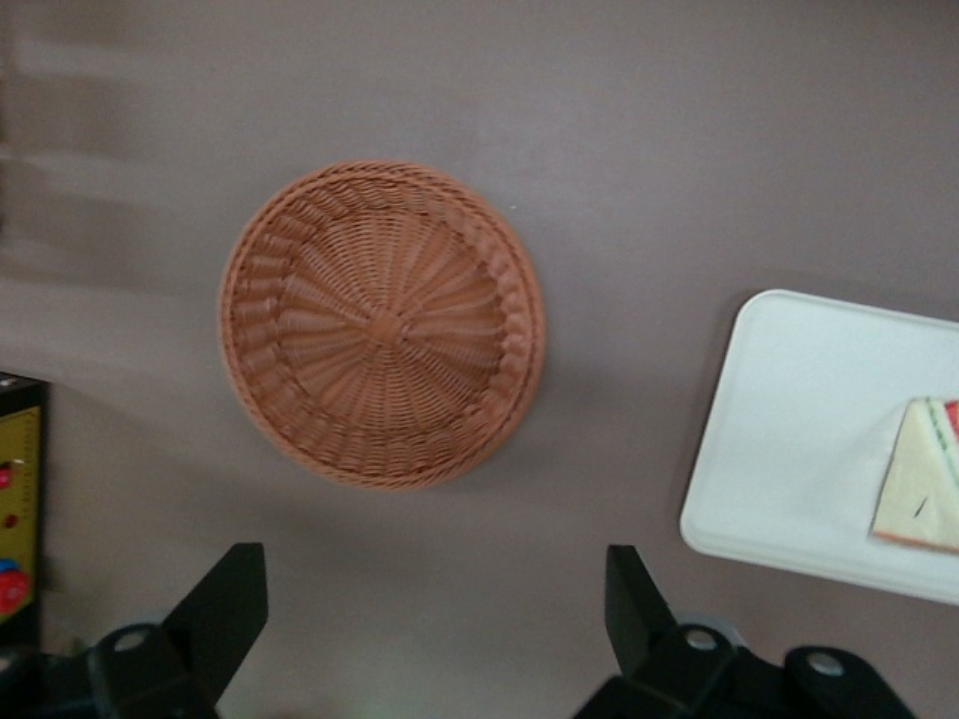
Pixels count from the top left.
The distance from the gripper fingertips to the reddish-brown wicker basket @ (x=384, y=340) is what? Use a full sentence.
The distance separating the reddish-brown wicker basket @ (x=384, y=340) from the fingertips is 16.1 in.
